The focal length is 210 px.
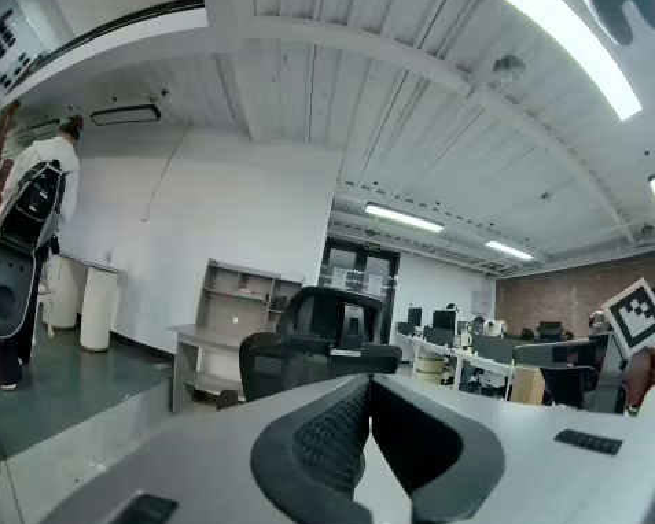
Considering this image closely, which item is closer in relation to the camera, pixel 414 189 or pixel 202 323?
pixel 202 323

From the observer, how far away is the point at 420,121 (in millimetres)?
1658

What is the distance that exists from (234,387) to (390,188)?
3.04 metres

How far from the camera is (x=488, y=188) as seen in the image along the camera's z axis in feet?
7.09

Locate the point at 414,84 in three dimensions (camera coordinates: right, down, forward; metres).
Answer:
(0.643, -1.497, 1.330)

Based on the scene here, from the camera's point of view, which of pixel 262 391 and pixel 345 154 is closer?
pixel 262 391

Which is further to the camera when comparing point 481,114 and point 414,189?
point 414,189

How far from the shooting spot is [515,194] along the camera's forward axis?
203.7cm

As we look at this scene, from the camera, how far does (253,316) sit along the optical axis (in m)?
1.86

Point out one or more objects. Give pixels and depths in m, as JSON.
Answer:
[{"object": "desk", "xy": [205, 338], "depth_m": 1.427}]

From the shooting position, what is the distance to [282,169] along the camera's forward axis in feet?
7.18

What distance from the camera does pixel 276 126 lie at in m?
2.16

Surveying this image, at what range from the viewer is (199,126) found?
7.311 feet

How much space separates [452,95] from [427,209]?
77.26 inches

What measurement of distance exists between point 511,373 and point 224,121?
13.088 ft

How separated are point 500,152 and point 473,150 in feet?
1.02

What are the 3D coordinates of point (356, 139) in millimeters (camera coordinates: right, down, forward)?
(281, -1375, 2125)

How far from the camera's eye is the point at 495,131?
1406mm
